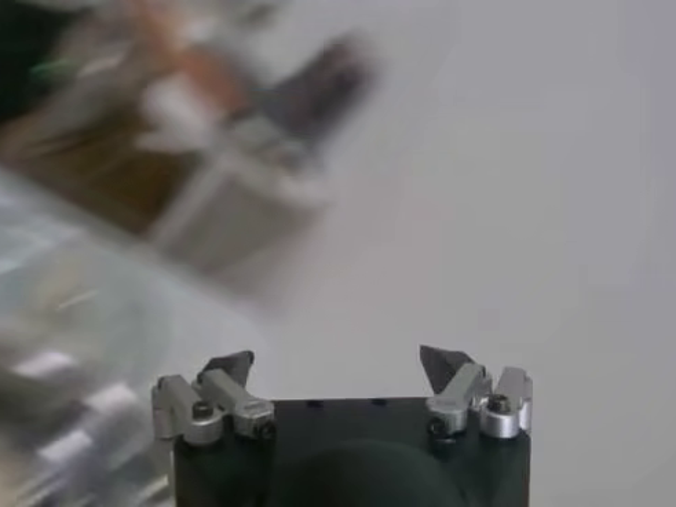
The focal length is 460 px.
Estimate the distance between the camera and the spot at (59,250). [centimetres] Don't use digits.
Sixty centimetres.
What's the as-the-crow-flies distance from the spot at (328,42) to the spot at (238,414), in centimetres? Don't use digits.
Seventy-nine centimetres.
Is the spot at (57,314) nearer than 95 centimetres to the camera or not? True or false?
True.
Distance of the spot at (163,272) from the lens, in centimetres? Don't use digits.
Seventy-one centimetres.
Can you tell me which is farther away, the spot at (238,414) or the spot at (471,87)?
The spot at (471,87).
